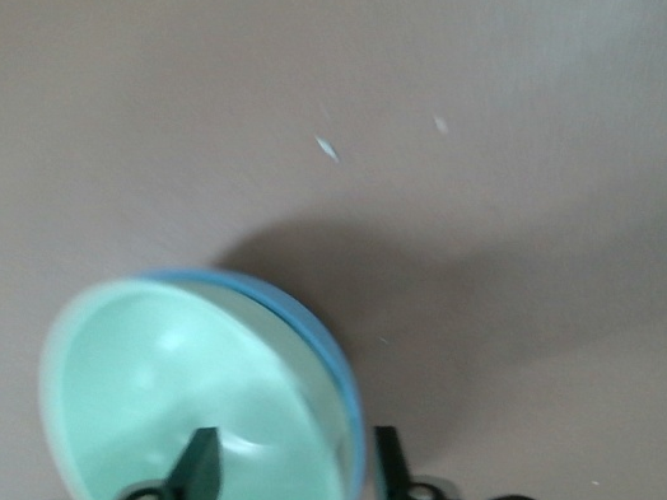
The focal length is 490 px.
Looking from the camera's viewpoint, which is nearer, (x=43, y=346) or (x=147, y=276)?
(x=147, y=276)

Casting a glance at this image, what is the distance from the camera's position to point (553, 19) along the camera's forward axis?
0.188 meters

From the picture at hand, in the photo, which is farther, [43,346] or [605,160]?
[43,346]

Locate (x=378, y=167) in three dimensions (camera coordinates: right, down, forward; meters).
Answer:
(0.019, -0.035, 0.214)

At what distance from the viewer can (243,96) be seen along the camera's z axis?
22.4 cm

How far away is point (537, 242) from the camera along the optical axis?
0.204m

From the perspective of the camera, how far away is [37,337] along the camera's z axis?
28.4 centimetres

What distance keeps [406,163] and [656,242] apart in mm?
102

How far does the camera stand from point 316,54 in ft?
0.697

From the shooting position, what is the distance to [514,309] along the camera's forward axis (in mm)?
211

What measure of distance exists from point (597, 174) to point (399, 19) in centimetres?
10.0

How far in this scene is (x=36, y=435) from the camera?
11.79 inches

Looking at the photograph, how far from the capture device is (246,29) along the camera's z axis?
0.218m

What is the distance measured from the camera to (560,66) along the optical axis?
0.190 metres

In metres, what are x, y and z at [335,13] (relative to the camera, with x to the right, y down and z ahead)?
(0.001, -0.098, 0.208)

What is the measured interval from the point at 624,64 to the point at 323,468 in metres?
0.181

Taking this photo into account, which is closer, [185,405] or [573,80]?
[573,80]

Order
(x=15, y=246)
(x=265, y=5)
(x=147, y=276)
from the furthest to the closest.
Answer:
(x=15, y=246)
(x=147, y=276)
(x=265, y=5)

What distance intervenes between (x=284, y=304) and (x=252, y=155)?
75 mm

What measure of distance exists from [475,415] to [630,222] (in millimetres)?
105

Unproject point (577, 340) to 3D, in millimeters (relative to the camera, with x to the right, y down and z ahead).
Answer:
(103, 38, 206)

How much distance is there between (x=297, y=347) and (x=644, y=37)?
0.169 m

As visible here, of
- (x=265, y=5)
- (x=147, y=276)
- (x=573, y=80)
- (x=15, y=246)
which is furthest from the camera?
(x=15, y=246)
